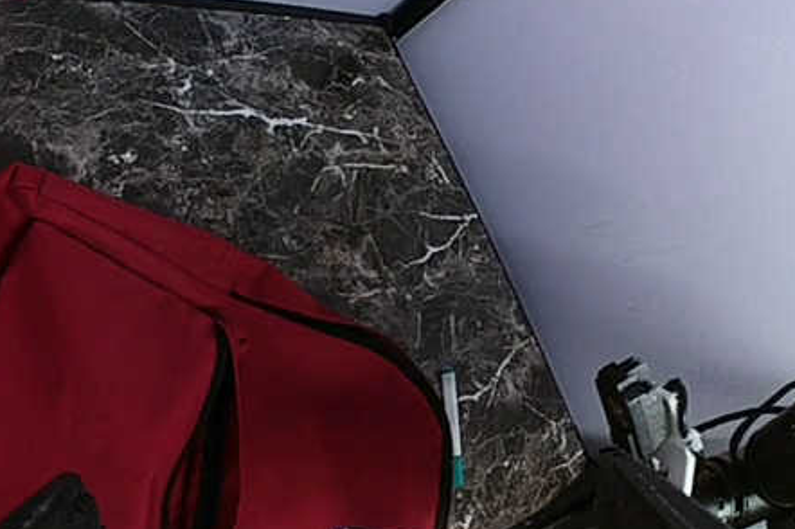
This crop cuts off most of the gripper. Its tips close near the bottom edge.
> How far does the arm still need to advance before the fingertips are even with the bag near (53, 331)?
209 mm.
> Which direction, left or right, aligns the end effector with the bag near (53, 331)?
Left.
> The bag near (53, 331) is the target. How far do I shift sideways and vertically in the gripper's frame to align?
176 mm to the left, 133 mm down.
